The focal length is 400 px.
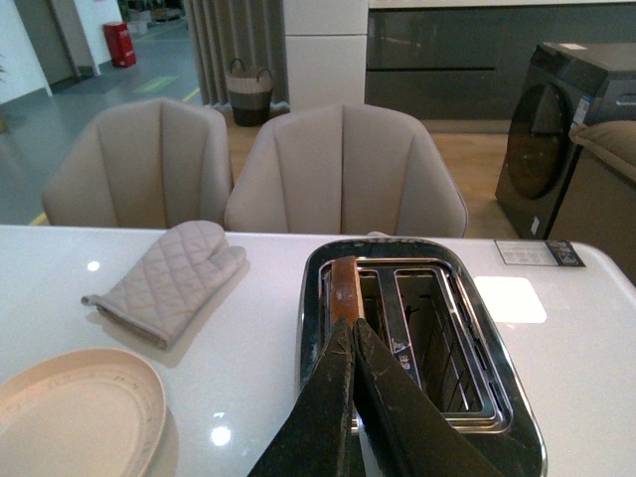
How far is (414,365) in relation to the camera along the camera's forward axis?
0.910 feet

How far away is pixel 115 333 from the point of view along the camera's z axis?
55.2 cm

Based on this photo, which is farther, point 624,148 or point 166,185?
point 624,148

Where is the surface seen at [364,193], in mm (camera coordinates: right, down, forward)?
(103, -111, 881)

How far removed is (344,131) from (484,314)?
0.636m

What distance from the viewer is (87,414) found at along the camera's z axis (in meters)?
0.441

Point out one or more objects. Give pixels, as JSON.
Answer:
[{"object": "bread", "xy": [345, 286]}]

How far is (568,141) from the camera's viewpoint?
161.4 centimetres

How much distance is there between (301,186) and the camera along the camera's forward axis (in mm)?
868

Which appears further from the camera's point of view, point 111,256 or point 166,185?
point 166,185

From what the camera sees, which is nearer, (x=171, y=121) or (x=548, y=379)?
(x=548, y=379)

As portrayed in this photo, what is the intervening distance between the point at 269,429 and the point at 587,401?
0.374 meters

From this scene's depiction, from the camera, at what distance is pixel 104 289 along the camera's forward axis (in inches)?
24.75

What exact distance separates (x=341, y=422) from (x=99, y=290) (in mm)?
664

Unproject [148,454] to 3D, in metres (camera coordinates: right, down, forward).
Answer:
(-0.172, 0.215, 0.398)

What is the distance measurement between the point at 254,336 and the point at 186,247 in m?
0.215

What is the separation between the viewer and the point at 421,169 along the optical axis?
0.832 meters

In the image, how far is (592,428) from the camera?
43.8 cm
